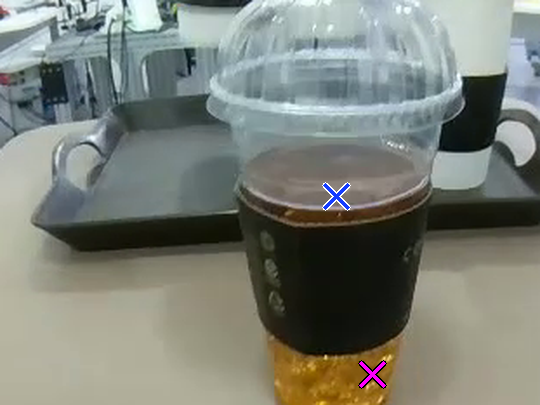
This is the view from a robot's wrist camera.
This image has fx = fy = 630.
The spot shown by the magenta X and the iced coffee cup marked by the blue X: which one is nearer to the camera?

the iced coffee cup marked by the blue X

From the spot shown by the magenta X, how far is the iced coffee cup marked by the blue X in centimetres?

roughly 9.0 centimeters

